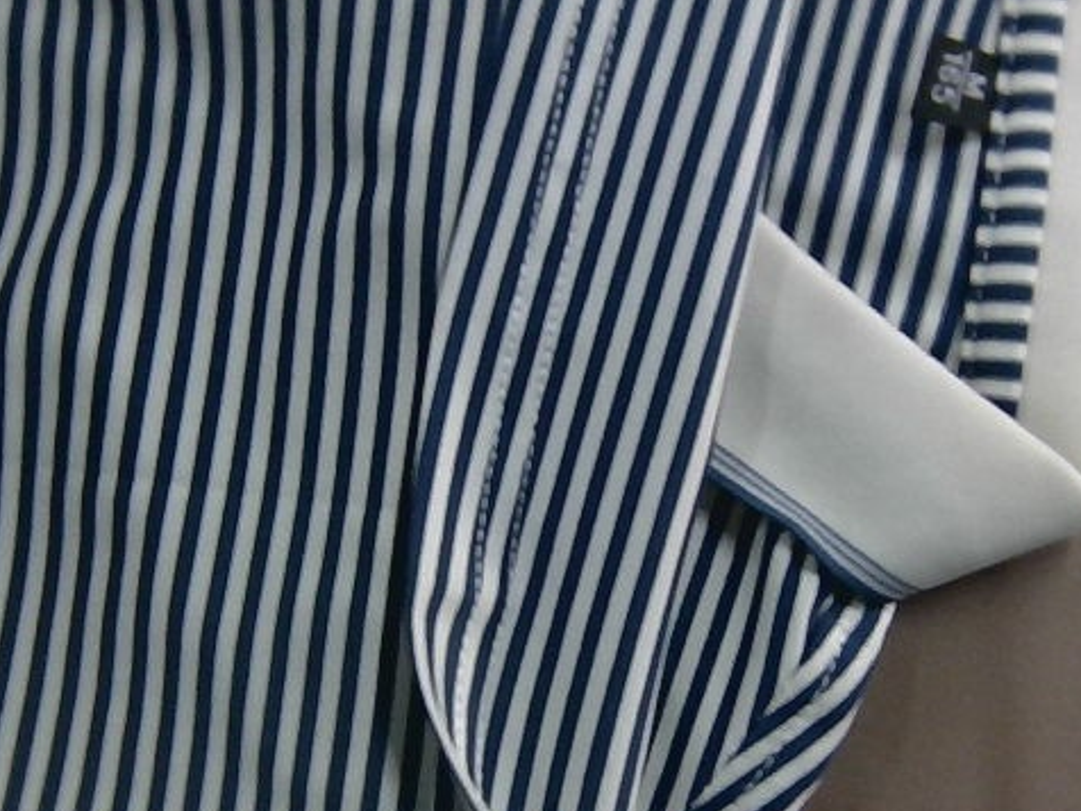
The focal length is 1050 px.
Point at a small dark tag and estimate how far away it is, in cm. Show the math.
Location: (959, 76)
Edge pixels: (947, 125), (970, 46)
Apparent size = √((970 − 947)² + (125 − 46)²) = 82 px
Physical size ≈ 1.4 cm
Depth = focal length × physical size / apparent size = 1050 × 1.4 / 82 = 17.9 cm
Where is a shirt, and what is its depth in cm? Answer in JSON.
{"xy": [414, 414], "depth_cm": 18.6}
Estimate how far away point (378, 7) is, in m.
0.182
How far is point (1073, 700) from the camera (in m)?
0.189
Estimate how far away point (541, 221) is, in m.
0.180
